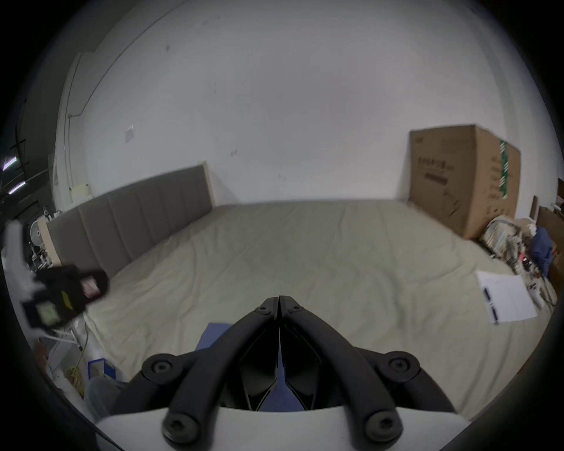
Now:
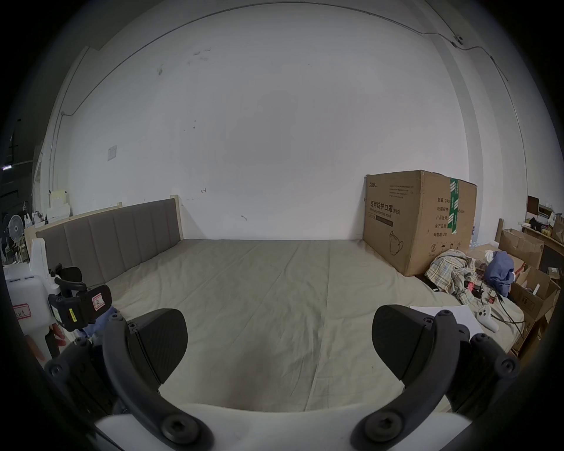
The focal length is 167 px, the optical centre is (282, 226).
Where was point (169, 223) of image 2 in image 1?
[200, 190]
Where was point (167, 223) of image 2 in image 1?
[197, 191]
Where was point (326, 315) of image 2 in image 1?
[399, 278]
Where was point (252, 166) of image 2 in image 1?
[287, 121]
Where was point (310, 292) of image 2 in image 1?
[375, 253]
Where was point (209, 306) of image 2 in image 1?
[258, 275]
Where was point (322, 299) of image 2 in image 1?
[390, 261]
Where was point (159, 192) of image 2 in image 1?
[185, 161]
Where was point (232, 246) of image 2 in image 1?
[271, 208]
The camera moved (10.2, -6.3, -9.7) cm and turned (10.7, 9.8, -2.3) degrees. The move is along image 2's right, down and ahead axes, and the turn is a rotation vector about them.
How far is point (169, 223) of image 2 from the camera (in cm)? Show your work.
Match in image 1: (200, 190)
Lens distortion: too large to triangulate
Estimated depth ≈ 112.2 cm
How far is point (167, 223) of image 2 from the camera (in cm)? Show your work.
Match in image 1: (197, 191)
Lens distortion: too large to triangulate
Estimated depth ≈ 109.4 cm
